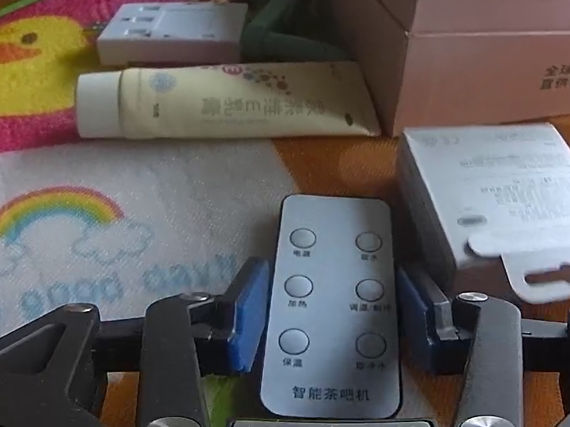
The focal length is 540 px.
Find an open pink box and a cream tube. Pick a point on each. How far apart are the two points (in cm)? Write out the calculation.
Open pink box: at (528, 48), depth ≈ 22.5 cm
Cream tube: at (221, 108), depth ≈ 22.0 cm
Difference across the image ≈ 13.7 cm
Depth difference = 22.5 - 22.0 = 0.5 cm
Distance = √(difference across the image² + depth difference²) = √(13.7² + 0.5²) = 13.7 cm
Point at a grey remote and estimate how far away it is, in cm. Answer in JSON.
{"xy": [332, 282], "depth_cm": 13.8}
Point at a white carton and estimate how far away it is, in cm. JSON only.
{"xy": [514, 204], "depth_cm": 17.1}
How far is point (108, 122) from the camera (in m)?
0.208
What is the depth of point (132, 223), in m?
0.185
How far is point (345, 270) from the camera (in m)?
0.141
